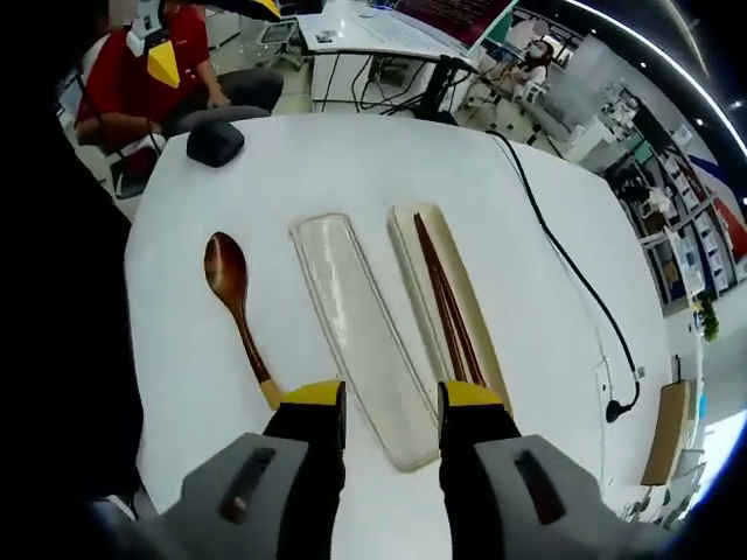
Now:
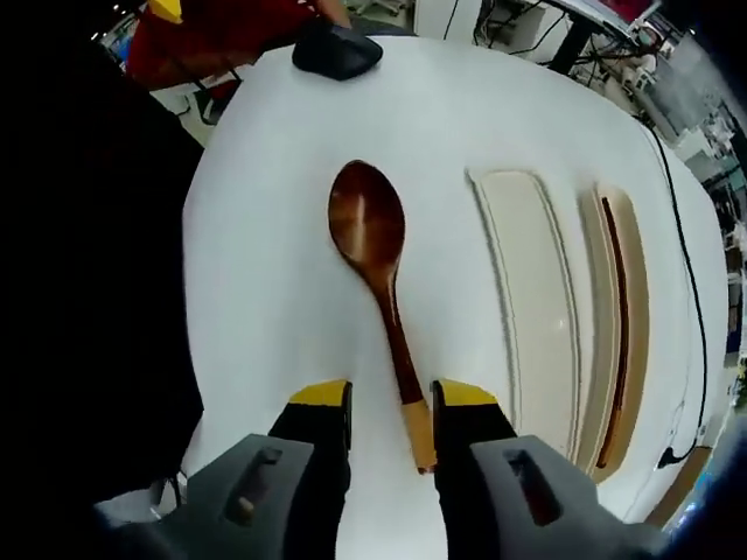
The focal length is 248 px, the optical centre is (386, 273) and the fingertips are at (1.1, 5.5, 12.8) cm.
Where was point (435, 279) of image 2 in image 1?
[270, 302]
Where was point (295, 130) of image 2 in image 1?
[186, 212]
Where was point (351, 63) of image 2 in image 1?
[222, 153]
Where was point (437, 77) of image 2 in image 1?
[283, 152]
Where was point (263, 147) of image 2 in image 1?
[167, 226]
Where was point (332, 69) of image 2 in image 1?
[210, 159]
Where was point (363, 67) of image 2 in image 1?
[231, 154]
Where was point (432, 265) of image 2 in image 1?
[269, 292]
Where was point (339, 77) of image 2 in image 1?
[215, 165]
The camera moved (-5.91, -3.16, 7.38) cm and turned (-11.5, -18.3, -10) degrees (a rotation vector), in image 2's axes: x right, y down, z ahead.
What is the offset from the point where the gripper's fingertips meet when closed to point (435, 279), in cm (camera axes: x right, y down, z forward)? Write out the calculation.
In image 1: (270, 302)
Lens distortion: too large to triangulate
Estimated depth: about 13.3 cm
Right of the camera = (x - centre x) * depth / focal length = (435 - 386) * 13.3 / 248 = 2.6 cm
Down from the camera = (y - centre y) * depth / focal length = (279 - 273) * 13.3 / 248 = 0.3 cm
From the fingertips = (right, down, depth) - fingertips = (2.6, 0.3, 13.3) - (1.1, 5.5, 12.8) = (1.5, -5.2, 0.5) cm
Would the fingertips close on that exact spot? no
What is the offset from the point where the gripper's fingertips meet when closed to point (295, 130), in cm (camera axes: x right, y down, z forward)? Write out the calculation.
In image 1: (186, 212)
Lens distortion: too large to triangulate
Estimated depth: about 15.3 cm
Right of the camera: about -6.8 cm
Down from the camera: about -10.7 cm
From the fingertips = (right, down, depth) - fingertips = (-6.8, -10.7, 15.3) - (1.1, 5.5, 12.8) = (-7.9, -16.2, 2.5) cm
Would the fingertips close on that exact spot? no
